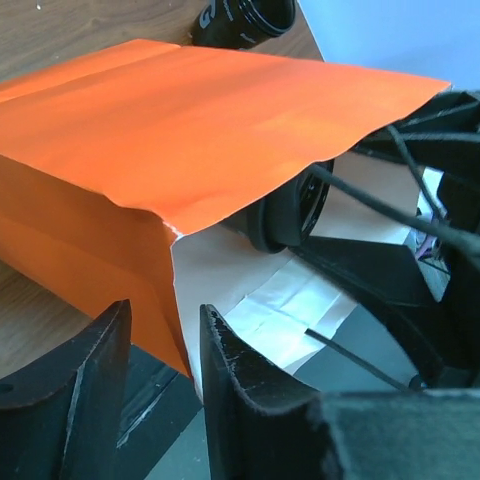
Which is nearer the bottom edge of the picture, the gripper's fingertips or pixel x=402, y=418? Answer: Pixel x=402, y=418
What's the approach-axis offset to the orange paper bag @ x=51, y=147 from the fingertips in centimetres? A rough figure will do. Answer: 6 cm
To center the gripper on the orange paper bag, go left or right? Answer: Left
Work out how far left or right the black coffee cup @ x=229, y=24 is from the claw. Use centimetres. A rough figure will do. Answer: 6 cm to the right
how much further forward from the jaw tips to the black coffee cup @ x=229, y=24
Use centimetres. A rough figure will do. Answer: 39 cm
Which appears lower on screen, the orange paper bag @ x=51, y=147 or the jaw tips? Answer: The jaw tips
